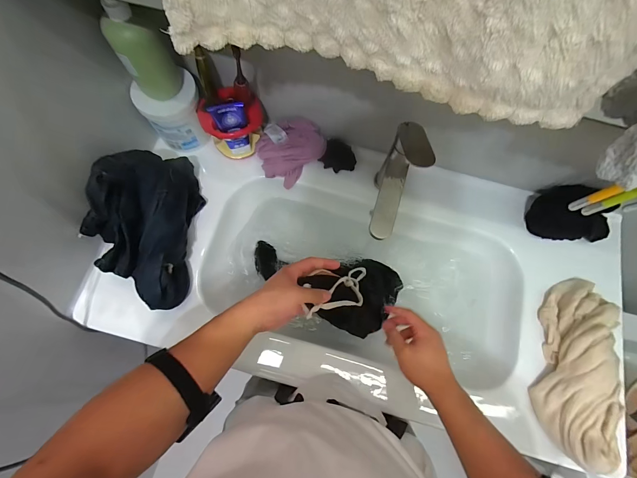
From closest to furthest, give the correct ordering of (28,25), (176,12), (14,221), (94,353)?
(176,12)
(28,25)
(14,221)
(94,353)

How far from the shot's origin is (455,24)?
0.695 ft

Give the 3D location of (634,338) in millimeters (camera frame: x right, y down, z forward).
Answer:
(1071, 337, 1038)

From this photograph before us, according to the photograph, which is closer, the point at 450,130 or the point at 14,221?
the point at 14,221

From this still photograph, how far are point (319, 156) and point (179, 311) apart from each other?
41.2cm

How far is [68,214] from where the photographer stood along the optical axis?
546 millimetres

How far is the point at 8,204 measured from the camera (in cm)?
42.5

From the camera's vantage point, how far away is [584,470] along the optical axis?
0.469 meters

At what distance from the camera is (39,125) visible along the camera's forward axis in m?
0.438

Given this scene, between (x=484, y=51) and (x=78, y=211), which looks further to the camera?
(x=78, y=211)

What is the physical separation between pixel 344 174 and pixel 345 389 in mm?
415

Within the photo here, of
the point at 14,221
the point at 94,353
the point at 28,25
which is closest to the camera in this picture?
the point at 28,25

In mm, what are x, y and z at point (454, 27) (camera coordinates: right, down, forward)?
(95, -147, 214)

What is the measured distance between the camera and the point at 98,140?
0.543 meters

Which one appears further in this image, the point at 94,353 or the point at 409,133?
the point at 94,353

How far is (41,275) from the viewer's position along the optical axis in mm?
555

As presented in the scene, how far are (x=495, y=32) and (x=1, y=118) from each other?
1.783ft

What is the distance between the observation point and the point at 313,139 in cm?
63.3

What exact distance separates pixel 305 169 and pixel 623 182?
500mm

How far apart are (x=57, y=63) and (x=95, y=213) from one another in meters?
0.224

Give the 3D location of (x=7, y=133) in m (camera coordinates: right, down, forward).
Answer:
(-0.398, -0.136, 0.392)

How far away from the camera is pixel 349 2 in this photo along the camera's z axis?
0.223 m

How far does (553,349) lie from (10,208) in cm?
90.5
